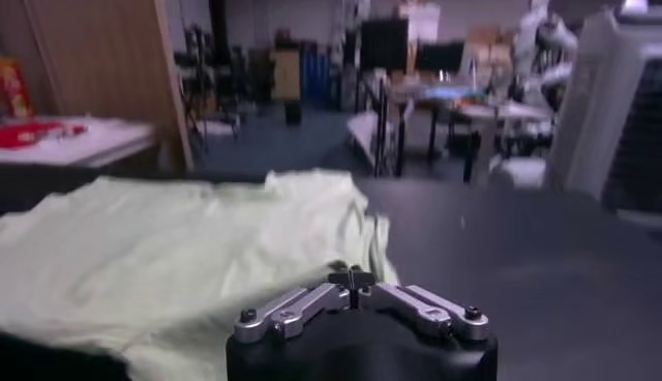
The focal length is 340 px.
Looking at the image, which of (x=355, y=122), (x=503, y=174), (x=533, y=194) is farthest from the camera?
(x=355, y=122)

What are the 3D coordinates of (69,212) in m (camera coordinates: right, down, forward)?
(-0.413, 0.026, 0.528)

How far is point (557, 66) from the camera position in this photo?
2276mm

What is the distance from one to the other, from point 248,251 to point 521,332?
306mm

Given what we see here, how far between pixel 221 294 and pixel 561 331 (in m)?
0.330

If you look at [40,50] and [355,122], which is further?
[355,122]

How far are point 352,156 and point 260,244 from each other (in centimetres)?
329.9

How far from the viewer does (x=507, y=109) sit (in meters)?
1.544

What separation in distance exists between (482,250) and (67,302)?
476 millimetres

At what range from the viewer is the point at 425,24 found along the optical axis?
633.4 cm

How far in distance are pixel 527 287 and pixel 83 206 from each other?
0.655 meters

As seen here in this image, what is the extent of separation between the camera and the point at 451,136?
394.0cm

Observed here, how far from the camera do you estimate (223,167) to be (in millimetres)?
3291

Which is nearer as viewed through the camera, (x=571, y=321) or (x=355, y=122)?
(x=571, y=321)

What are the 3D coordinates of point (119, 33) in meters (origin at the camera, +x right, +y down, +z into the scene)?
(-0.877, -0.665, 1.384)

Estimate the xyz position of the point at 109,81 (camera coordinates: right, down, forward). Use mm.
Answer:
(-959, -489, 1443)

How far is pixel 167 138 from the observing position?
1.296 metres

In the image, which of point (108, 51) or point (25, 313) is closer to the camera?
point (25, 313)

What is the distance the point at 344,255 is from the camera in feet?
1.343

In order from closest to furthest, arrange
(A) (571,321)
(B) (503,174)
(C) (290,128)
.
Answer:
(A) (571,321), (B) (503,174), (C) (290,128)

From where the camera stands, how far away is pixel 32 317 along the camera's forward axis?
0.314 meters

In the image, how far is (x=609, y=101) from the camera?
948 mm

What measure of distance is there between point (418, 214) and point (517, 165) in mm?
2444
